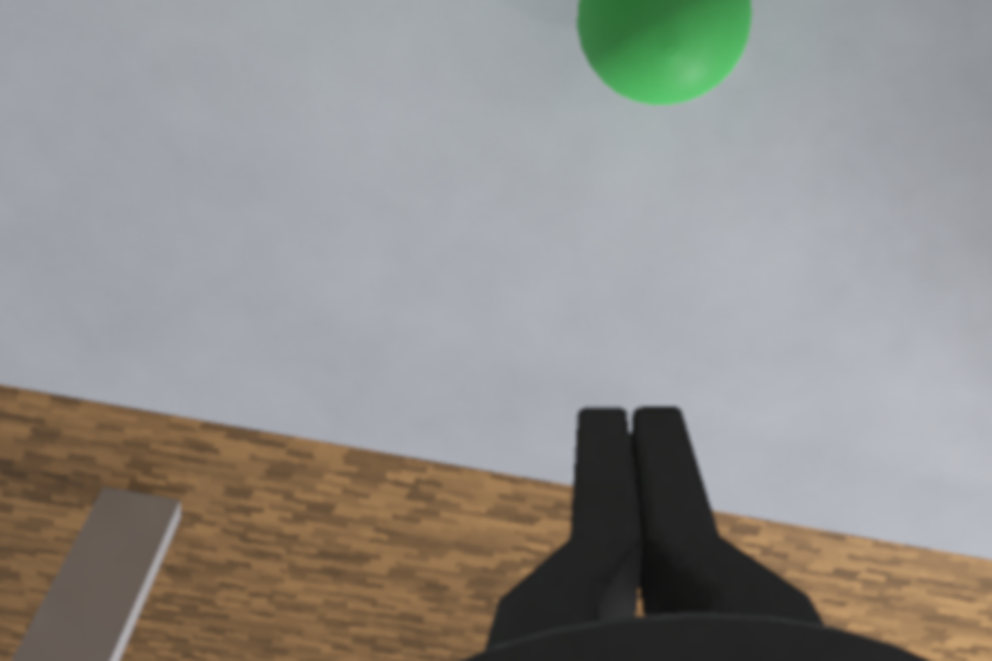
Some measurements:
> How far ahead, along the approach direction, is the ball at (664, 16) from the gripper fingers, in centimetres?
~10.0 centimetres
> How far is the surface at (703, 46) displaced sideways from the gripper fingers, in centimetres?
Right by 2.4 centimetres
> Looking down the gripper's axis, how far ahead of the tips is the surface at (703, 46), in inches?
~3.9 inches
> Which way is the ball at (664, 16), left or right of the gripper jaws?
Right
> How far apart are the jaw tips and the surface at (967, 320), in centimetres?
~20.5 centimetres
